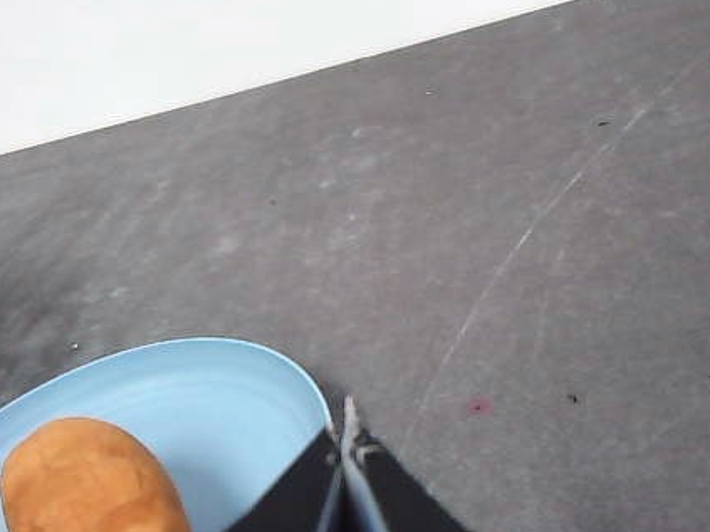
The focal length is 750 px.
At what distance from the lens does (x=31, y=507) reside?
242mm

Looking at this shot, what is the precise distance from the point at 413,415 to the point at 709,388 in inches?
4.40

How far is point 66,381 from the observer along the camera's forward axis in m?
0.36

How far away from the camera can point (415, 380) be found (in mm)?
330

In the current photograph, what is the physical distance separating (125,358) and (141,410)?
0.03 m

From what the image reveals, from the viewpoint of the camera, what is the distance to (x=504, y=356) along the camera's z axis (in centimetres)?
32.6

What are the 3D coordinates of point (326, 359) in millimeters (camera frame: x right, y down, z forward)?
(-14, 45, 362)

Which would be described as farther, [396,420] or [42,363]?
[42,363]

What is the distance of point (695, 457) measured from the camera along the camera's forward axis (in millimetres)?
256

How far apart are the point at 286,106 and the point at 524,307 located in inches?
16.11

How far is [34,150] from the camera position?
817mm

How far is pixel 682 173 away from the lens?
0.41 m

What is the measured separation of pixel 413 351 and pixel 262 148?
0.33m

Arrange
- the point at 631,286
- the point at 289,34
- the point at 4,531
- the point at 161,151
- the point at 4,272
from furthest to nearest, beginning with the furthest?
the point at 289,34 > the point at 161,151 > the point at 4,272 > the point at 631,286 > the point at 4,531

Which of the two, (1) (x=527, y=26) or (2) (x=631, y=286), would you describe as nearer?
(2) (x=631, y=286)

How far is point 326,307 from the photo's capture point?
0.40 m

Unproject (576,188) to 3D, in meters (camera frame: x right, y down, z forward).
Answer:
(0.124, -0.043, 0.427)

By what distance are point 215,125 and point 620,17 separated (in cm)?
36.4

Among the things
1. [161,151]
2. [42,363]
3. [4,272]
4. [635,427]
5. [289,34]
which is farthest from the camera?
[289,34]

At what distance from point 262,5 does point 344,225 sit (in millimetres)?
364

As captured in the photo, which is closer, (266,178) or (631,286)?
(631,286)

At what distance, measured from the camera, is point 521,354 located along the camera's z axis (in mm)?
324

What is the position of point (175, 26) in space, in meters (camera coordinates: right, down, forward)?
(-0.178, -0.238, 0.761)
